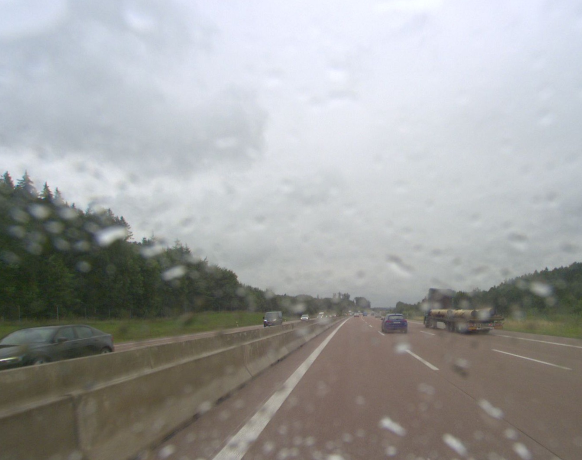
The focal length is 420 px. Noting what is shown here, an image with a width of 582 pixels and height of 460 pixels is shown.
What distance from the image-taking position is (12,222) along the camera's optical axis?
55.2 meters

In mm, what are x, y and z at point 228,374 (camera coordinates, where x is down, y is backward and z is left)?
(2843, -8191, 1196)

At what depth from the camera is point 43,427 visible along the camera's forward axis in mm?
3428

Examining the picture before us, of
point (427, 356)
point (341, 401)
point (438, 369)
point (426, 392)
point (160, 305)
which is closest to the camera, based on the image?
point (341, 401)

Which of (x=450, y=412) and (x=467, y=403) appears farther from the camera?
(x=467, y=403)

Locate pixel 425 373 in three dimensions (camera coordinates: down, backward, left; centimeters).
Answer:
(347, -963, -334)

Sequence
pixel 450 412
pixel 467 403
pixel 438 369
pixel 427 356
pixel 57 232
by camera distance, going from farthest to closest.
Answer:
1. pixel 57 232
2. pixel 427 356
3. pixel 438 369
4. pixel 467 403
5. pixel 450 412

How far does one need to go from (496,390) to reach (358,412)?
3191 millimetres

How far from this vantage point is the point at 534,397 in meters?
6.52

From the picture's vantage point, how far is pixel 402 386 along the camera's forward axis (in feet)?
26.5

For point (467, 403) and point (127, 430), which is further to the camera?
point (467, 403)

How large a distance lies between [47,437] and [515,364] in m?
11.5

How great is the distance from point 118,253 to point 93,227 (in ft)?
15.7

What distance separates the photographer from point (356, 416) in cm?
569

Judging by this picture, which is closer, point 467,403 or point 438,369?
point 467,403

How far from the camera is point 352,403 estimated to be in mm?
6570

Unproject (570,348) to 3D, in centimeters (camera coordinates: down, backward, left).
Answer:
(460, -1508, -1131)

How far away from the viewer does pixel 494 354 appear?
13632 mm

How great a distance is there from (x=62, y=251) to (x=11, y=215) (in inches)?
263

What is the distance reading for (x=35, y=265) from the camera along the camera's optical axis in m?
49.1

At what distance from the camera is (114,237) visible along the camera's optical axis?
6310cm

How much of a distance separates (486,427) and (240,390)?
4.86m

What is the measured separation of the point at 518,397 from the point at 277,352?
324 inches
